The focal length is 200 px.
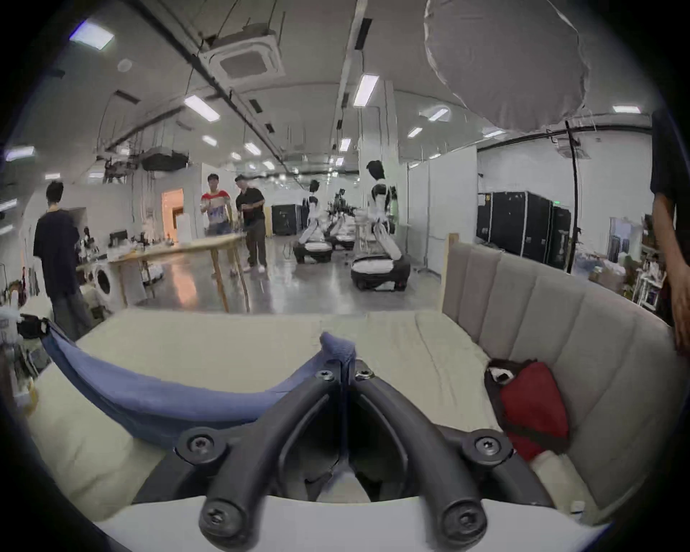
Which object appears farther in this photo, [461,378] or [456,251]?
[456,251]

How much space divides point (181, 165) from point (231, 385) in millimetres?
8017

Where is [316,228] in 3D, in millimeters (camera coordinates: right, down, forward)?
(-530, -869, 3633)

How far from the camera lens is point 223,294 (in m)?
1.695

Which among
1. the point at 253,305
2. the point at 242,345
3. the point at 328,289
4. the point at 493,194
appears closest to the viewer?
the point at 242,345

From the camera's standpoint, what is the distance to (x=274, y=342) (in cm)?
71.3

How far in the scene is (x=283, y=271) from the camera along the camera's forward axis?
338.4 centimetres

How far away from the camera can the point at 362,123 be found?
15.658 ft

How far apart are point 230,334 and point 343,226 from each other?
14.519 feet

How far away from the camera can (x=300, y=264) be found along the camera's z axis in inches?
148.90

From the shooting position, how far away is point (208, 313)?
914 mm

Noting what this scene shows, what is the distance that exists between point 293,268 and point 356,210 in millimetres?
1858

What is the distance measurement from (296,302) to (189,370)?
1.664m

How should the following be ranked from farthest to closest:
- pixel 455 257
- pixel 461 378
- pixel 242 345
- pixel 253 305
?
pixel 253 305 → pixel 455 257 → pixel 242 345 → pixel 461 378

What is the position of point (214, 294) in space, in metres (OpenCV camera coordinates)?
(-1.795, 0.243, 2.422)

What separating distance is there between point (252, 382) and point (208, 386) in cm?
14.2

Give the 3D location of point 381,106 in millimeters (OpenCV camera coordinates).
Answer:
(1070, -4947, 4541)

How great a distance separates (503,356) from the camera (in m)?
0.472

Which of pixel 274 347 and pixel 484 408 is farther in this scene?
pixel 274 347

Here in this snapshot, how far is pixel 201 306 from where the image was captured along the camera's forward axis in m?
2.045

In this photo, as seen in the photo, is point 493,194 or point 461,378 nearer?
point 461,378

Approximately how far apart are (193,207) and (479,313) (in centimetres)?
787.8

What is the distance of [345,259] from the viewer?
403.9 cm
